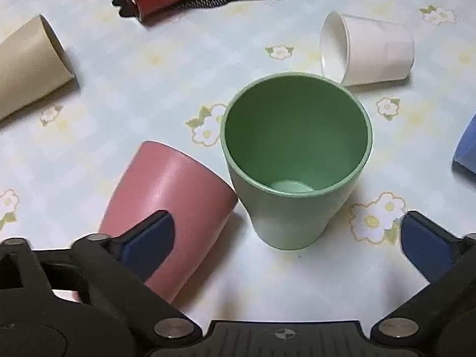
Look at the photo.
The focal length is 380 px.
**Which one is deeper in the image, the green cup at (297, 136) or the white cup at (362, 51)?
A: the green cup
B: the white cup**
B

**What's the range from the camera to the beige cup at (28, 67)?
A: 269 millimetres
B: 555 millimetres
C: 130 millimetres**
A

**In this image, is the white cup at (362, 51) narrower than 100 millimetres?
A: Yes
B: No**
A

